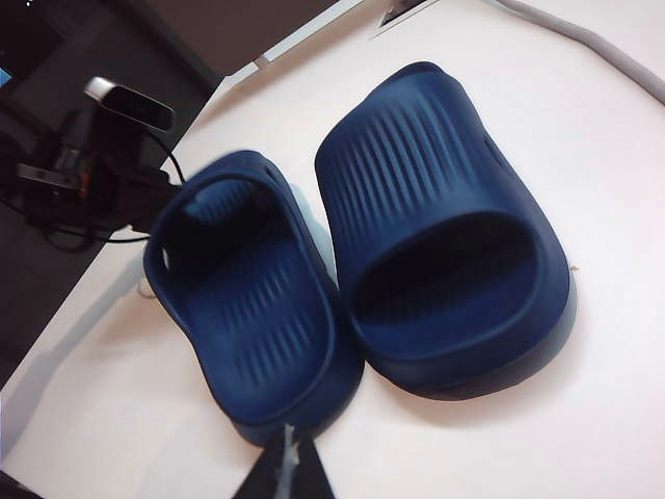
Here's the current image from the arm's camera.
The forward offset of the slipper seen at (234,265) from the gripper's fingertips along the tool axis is 9.0 inches.
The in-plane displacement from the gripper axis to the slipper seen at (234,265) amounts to 2.9 inches to the left and 4.5 inches down.
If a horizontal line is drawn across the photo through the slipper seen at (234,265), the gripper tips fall below it.
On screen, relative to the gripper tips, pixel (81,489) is lower.
